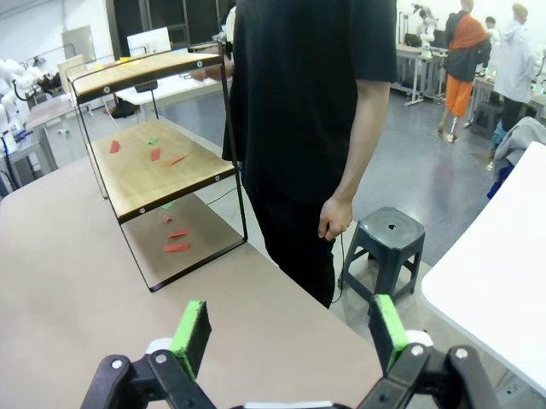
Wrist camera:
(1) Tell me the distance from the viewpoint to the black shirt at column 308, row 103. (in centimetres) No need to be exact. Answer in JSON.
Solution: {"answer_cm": 53}
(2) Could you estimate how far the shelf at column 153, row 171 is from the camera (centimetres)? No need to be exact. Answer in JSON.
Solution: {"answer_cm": 51}
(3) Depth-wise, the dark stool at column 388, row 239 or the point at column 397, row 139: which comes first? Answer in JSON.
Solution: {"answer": "dark stool at column 388, row 239"}
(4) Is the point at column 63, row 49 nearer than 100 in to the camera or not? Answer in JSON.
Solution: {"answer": false}
